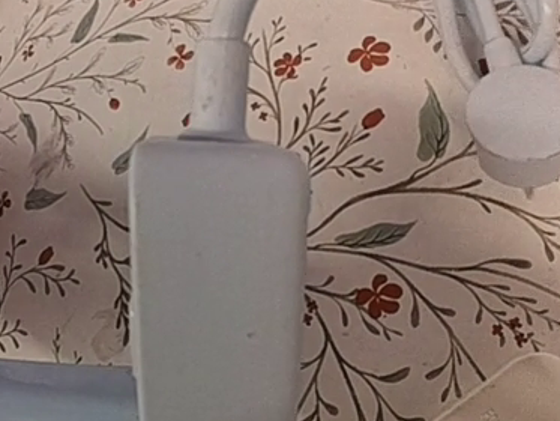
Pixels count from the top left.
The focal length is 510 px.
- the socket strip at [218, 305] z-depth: 7.4 cm
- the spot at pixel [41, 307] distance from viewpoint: 22.9 cm
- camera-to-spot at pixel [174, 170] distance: 7.1 cm
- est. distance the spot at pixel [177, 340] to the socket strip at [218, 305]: 0.8 cm
